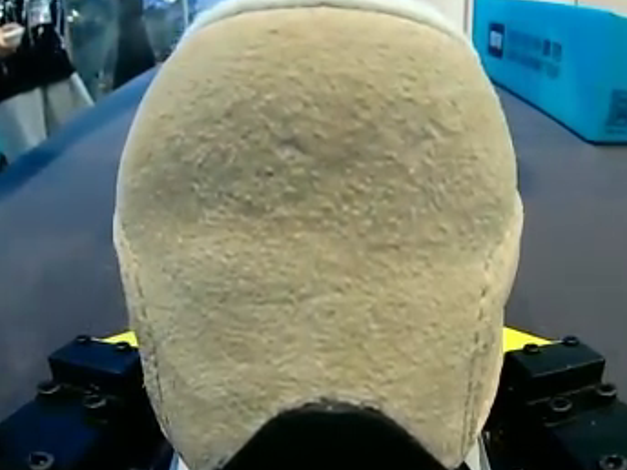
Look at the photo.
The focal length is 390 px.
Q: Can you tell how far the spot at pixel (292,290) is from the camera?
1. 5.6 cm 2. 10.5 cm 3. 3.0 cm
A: 1. 5.6 cm
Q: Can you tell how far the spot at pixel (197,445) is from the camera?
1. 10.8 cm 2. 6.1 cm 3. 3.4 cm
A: 2. 6.1 cm
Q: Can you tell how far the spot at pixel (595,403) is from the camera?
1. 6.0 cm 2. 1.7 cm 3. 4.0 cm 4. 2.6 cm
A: 1. 6.0 cm
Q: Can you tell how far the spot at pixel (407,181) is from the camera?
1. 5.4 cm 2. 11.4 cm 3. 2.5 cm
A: 1. 5.4 cm
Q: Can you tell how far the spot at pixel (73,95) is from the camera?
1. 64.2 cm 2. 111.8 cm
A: 2. 111.8 cm
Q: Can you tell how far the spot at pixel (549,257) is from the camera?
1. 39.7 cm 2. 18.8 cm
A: 2. 18.8 cm
